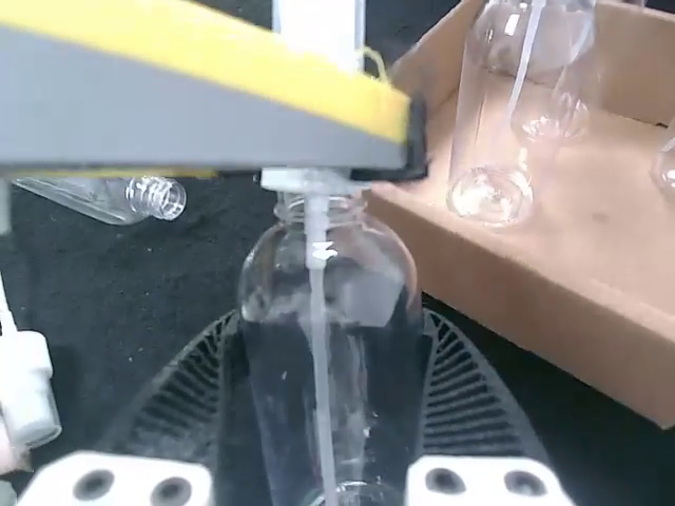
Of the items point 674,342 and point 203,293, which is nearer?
point 674,342

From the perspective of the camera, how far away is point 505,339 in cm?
18.6

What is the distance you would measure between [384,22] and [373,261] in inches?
9.72

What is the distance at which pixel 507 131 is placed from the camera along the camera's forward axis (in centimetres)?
17.4

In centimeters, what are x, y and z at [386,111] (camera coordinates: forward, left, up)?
(9.4, -1.1, 2.7)

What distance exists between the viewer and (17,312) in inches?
8.72

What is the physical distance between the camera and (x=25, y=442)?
18.0 cm

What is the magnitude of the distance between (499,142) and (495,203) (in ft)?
0.14

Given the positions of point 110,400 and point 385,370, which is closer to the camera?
point 385,370

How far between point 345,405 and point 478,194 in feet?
0.45

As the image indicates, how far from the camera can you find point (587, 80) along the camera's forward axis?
240mm

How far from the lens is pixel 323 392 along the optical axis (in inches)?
4.25

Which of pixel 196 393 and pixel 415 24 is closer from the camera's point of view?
pixel 196 393

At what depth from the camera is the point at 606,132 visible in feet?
0.77

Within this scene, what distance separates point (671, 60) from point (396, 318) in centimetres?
19.9

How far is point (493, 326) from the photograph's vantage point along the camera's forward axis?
18.7cm

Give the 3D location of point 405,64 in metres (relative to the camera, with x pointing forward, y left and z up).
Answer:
(0.221, -0.034, 0.084)
